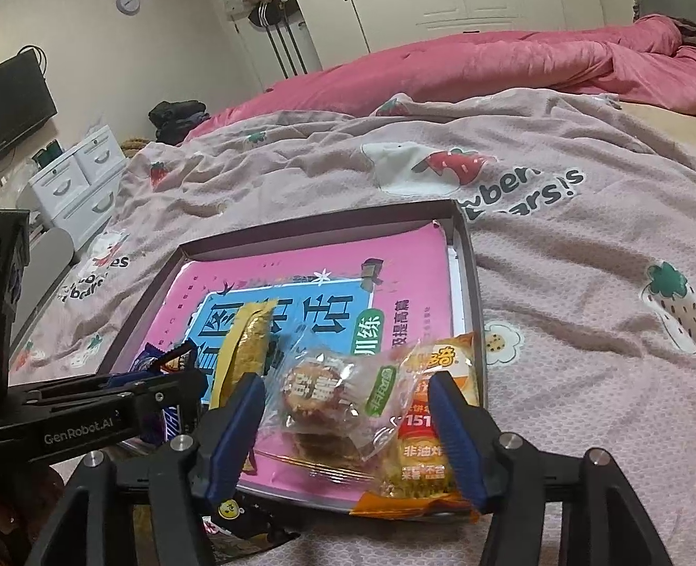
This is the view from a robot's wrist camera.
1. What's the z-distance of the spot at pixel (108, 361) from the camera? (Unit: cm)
The depth is 23.1 cm.
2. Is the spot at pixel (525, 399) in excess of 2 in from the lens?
yes
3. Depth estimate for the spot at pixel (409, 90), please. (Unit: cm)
I'd estimate 53.4 cm.
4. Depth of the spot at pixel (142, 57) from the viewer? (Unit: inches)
Depth: 60.5 in.
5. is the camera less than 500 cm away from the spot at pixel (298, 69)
yes
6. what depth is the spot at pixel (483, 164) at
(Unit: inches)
It's roughly 10.6 in from the lens.
